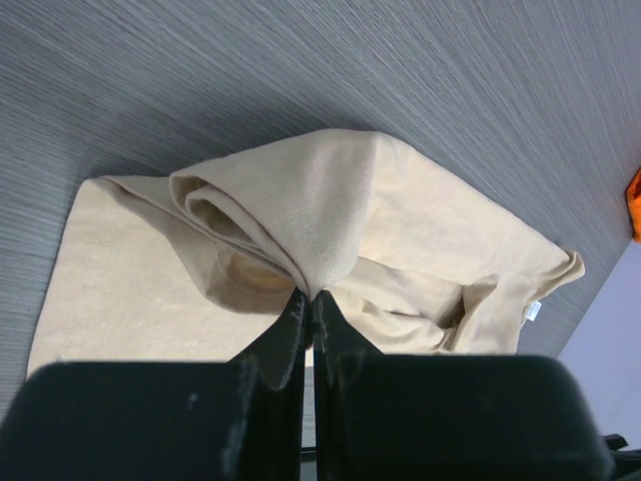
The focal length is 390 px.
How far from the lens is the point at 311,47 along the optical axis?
24.0 cm

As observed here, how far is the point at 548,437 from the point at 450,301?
43.9 centimetres

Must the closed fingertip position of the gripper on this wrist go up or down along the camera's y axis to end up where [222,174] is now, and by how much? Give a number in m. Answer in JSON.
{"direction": "up", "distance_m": 0.049}

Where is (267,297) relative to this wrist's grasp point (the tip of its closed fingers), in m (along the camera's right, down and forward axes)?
(-0.029, 0.015, 0.091)

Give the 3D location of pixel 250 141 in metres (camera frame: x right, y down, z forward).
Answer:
(-0.043, -0.062, 0.242)

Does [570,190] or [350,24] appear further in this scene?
[570,190]

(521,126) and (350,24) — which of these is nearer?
(350,24)

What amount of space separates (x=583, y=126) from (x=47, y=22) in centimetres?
54.2

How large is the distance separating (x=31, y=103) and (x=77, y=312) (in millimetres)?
113

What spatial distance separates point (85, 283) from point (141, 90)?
110 millimetres

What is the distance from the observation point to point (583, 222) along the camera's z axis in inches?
23.63

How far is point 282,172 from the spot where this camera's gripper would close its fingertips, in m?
0.074

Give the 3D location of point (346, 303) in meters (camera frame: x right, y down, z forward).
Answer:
(0.021, 0.052, 0.341)

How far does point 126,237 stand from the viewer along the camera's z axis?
0.728ft

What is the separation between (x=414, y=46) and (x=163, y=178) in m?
0.201

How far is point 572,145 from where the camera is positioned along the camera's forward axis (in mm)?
482

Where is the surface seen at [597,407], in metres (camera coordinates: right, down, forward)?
(0.547, 0.326, 0.770)

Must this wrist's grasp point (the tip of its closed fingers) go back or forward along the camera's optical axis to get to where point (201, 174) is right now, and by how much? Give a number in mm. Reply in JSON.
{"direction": "forward", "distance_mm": 29}

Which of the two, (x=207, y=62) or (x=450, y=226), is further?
(x=450, y=226)

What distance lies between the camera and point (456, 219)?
381mm

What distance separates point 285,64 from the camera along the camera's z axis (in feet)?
0.772

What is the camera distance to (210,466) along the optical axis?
0.029 meters

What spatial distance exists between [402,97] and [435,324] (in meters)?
0.254

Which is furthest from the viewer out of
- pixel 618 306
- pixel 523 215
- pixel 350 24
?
pixel 618 306

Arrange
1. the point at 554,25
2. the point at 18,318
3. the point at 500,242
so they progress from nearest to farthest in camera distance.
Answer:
the point at 18,318, the point at 554,25, the point at 500,242

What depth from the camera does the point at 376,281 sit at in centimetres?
34.2

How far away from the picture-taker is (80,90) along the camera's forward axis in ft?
0.601
